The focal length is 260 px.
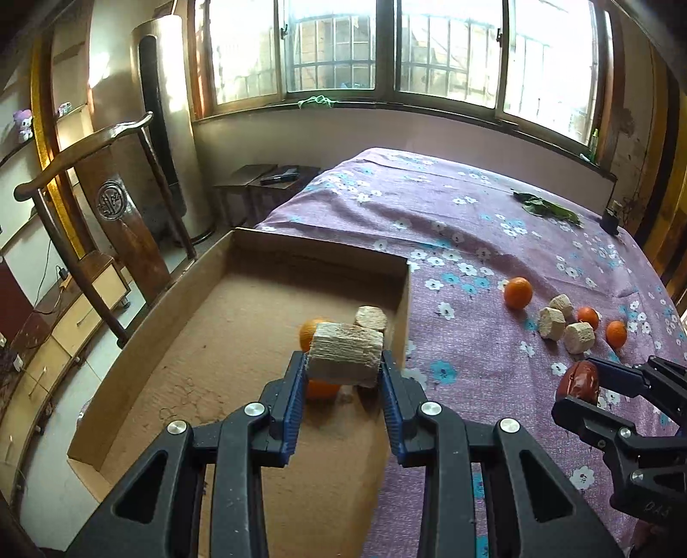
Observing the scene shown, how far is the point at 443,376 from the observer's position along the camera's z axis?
207 mm

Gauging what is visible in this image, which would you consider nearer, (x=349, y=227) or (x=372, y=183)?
(x=349, y=227)

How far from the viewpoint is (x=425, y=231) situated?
36.6 centimetres

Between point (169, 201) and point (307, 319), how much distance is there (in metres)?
0.70

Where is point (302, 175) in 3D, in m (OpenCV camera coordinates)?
(-0.223, -0.625, 1.340)

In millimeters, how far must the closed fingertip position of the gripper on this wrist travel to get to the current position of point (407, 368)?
102

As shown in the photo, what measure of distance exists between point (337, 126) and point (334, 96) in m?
0.26

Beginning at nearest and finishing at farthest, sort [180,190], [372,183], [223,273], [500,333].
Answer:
[500,333]
[223,273]
[372,183]
[180,190]

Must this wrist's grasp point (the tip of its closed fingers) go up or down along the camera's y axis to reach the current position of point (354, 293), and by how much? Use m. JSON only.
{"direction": "up", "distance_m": 0.031}

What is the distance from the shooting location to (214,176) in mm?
1681

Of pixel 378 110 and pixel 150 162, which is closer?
pixel 150 162

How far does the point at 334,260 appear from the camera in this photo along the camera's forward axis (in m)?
0.28

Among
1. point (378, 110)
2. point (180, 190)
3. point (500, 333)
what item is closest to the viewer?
point (500, 333)

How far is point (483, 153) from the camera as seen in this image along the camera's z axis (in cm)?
105.2

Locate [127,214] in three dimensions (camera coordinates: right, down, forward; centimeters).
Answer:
(-56.6, -19.5, 49.9)

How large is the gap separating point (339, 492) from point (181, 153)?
6.279 feet

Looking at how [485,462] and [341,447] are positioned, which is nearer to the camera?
[485,462]

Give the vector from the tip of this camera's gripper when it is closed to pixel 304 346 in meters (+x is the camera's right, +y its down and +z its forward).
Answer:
(-0.030, 0.010, 0.069)

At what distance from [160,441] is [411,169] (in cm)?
66.5

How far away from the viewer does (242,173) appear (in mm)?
1447

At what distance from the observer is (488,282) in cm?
29.2

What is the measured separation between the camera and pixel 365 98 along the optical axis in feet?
3.91

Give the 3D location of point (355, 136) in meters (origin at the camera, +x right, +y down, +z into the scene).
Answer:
(0.068, -0.821, 1.250)

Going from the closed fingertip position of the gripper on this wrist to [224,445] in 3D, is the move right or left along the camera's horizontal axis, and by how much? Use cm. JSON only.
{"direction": "left", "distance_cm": 3.4}

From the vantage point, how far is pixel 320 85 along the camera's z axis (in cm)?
130.0

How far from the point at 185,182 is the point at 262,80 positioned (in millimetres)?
892
